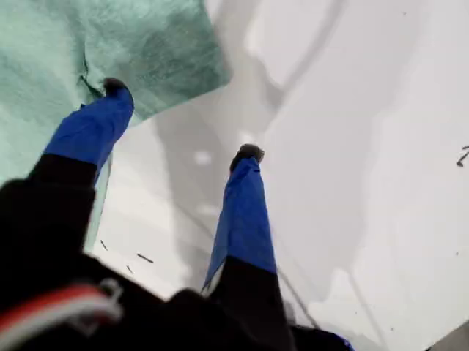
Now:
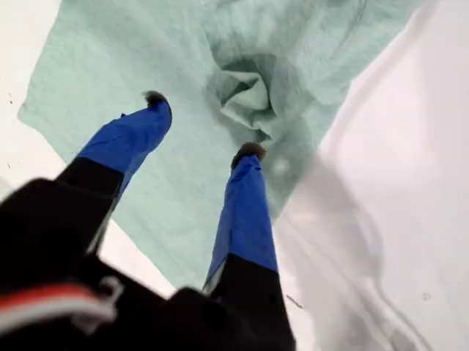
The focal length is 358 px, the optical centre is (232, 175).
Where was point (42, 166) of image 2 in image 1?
out of view
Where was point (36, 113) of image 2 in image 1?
out of view
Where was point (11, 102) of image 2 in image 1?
out of view
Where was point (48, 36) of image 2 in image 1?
out of view
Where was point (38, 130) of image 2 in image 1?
out of view
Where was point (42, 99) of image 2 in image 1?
out of view
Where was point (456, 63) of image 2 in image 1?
out of view
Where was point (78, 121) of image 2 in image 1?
out of view
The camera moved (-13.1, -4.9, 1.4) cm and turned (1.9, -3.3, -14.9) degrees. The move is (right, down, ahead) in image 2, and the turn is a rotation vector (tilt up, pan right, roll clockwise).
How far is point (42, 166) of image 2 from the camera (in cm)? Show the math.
Match in image 1: out of view, so can't triangulate
Depth by eye ≈ 39.5 cm
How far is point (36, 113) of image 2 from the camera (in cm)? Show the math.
Match in image 1: out of view, so can't triangulate
Depth by eye ≈ 37.0 cm
